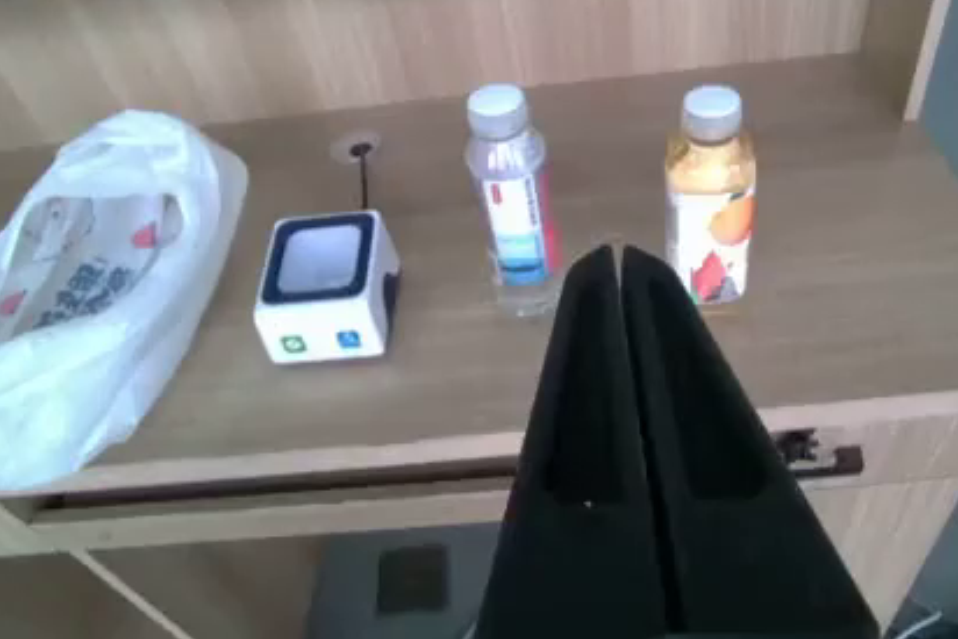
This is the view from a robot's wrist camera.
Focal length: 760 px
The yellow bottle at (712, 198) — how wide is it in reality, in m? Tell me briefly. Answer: The true width of the yellow bottle at (712, 198) is 0.064 m.
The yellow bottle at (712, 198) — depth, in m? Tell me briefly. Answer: The yellow bottle at (712, 198) sits 0.540 m from the camera.
